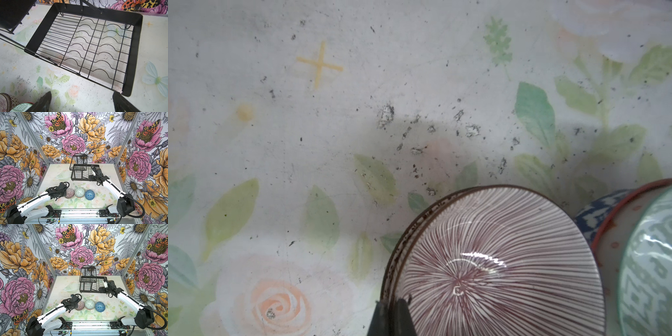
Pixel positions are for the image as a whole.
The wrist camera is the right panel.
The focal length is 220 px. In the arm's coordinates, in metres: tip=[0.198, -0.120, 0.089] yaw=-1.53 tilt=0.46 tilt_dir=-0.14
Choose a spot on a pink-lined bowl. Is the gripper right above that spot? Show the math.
Pink-lined bowl: pixel (493, 288)
Spot straight below the gripper: (380, 255)
Gap right in the image ≈ 0.070 m
Gap up in the image ≈ -0.010 m
Image right, in the arm's axes = (cos(yaw), sin(yaw)) = (cos(-1.53), sin(-1.53)) = (0.041, -0.999)
Image up, in the arm's axes = (-sin(yaw), cos(yaw)) = (0.999, 0.041)
Move = gap right × image right + gap up × image up = 0.070 × (0.041, -0.999) + (-0.010) × (0.999, 0.041) = (-0.007, -0.070) m
Goal = tip + move = (0.198, -0.120) + (-0.007, -0.070) = (0.191, -0.190) m
Distance to move = √((-0.007)² + (-0.070)²) = 0.070 m
Lined up (within 0.02 m)? 0.070 ≥ 0.02, so no
